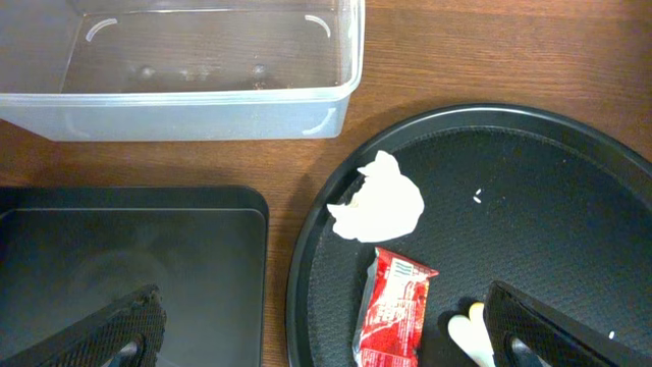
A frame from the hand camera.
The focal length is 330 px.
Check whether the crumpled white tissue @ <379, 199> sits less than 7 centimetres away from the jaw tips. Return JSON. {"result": false}
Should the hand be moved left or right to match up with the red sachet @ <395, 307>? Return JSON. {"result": "right"}
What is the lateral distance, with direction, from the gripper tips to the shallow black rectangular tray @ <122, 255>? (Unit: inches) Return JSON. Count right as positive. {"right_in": -7.1}
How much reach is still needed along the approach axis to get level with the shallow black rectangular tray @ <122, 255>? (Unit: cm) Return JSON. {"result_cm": 16.3}
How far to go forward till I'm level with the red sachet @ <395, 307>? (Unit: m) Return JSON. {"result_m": 0.123}
